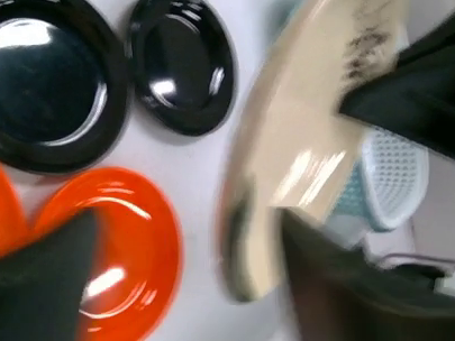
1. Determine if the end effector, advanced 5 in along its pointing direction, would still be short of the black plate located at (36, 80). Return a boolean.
True
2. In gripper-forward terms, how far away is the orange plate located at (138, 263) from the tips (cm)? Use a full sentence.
The gripper's remaining advance to be level with the orange plate located at (138, 263) is 9.8 cm.
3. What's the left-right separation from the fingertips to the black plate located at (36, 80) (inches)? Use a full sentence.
The lateral move that lines the hand up with the black plate located at (36, 80) is 4.7 in to the left.
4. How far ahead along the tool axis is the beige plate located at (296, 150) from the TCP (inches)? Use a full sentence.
Depth-wise, along the approach, the beige plate located at (296, 150) lies in front of the fingers by 2.3 in.
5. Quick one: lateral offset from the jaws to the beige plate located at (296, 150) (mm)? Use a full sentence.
With respect to the gripper tips, the lateral displacement of the beige plate located at (296, 150) is 51 mm to the right.
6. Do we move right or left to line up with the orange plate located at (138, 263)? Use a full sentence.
With respect to the fingers, the orange plate located at (138, 263) is located on the left.
